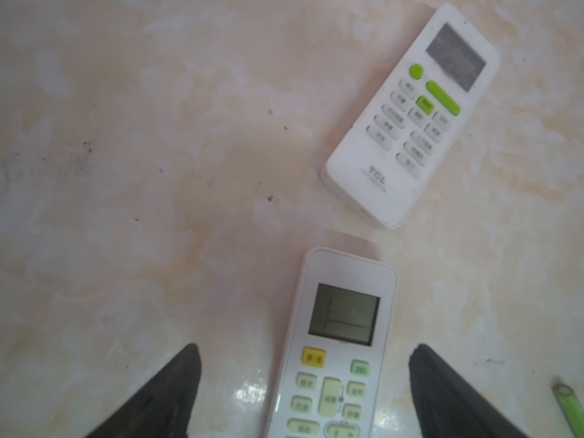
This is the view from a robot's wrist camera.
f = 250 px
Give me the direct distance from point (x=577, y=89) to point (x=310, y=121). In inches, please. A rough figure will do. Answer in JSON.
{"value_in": 9}
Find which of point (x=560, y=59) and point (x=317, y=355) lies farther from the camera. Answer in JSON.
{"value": "point (x=560, y=59)"}
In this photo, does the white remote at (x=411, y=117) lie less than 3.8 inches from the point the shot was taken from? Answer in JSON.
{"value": false}
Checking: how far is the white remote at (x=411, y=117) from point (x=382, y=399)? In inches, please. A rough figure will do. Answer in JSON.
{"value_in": 6}
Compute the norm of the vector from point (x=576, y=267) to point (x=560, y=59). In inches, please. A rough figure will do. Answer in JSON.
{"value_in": 6}
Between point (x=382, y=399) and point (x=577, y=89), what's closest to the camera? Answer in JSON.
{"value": "point (x=382, y=399)"}
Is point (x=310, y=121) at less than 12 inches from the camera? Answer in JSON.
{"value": true}
